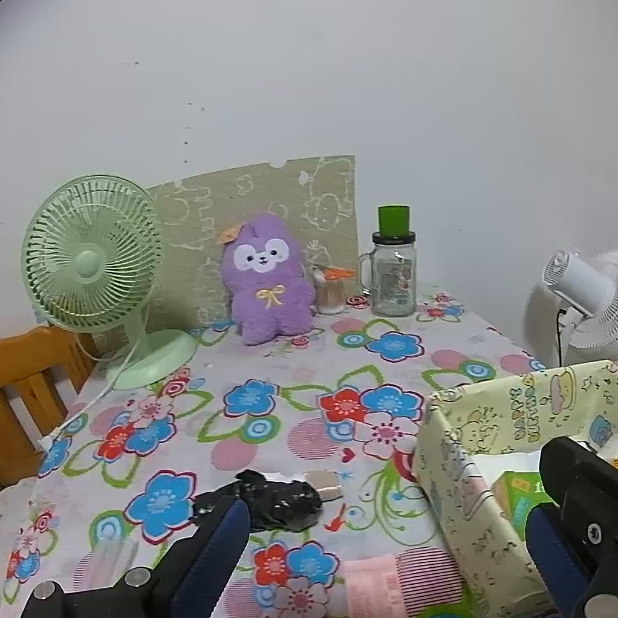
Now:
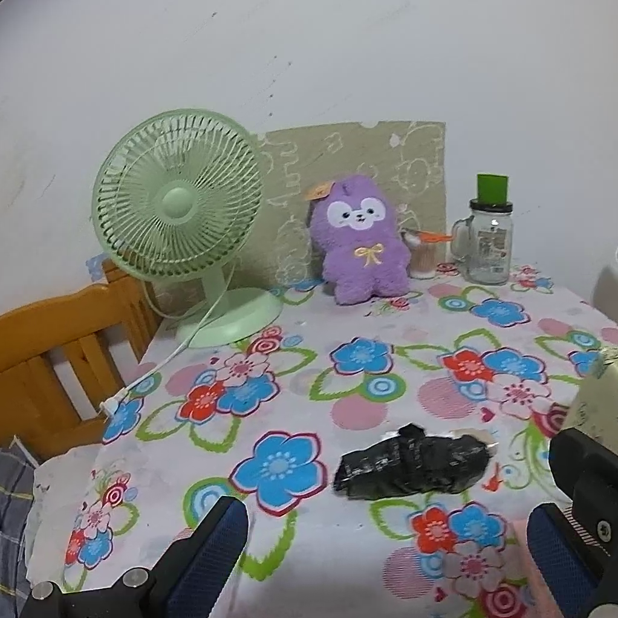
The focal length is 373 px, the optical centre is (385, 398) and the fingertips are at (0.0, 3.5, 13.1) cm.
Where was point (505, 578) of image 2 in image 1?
[327, 614]
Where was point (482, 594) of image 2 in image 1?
out of view
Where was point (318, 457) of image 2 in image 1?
[192, 495]
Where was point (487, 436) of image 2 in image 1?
[330, 479]
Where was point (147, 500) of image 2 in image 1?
[65, 528]
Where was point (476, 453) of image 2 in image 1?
[298, 499]
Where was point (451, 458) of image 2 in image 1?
[276, 502]
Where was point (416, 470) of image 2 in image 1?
[253, 511]
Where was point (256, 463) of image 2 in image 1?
[145, 499]
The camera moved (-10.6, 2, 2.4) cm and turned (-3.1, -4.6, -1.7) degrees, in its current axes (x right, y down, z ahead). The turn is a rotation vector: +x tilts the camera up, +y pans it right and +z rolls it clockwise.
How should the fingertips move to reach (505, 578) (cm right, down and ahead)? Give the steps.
Same point in image 1: (327, 614)
Lens distortion: too large to triangulate
Depth ≈ 21.8 cm
Right of the camera ≈ 8.0 cm
Down from the camera ≈ 11.9 cm
Offset = (right, down, depth) − fingertips = (8.0, 11.9, 21.8) − (0.0, 3.5, 13.1) = (8.0, 8.4, 8.7) cm
Is that point where the fingertips would close? no
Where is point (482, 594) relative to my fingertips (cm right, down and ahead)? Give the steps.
Same point in image 1: out of view, so can't triangulate
Depth ≈ 21.1 cm
Right of the camera ≈ 6.3 cm
Down from the camera ≈ 12.6 cm
Offset = (right, down, depth) − fingertips = (6.3, 12.6, 21.1) − (0.0, 3.5, 13.1) = (6.3, 9.1, 8.0) cm
Is that point where the fingertips would close? no
